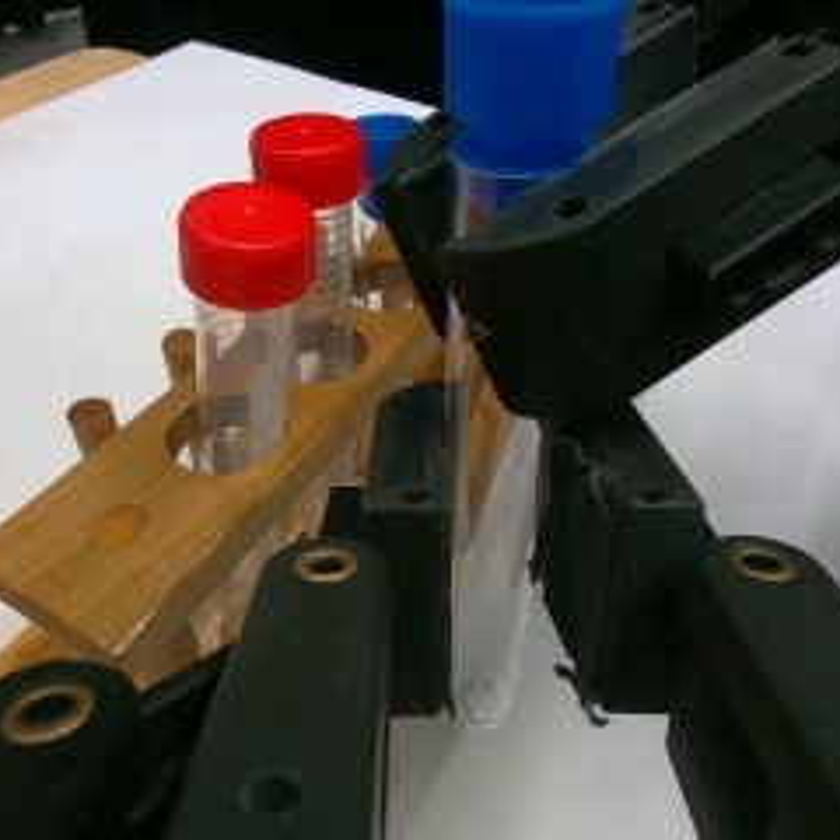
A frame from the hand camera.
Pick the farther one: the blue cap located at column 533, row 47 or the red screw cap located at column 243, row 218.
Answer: The red screw cap
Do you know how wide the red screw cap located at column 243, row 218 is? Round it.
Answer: ~2 cm
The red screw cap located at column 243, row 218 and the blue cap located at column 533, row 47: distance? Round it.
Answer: ~7 cm
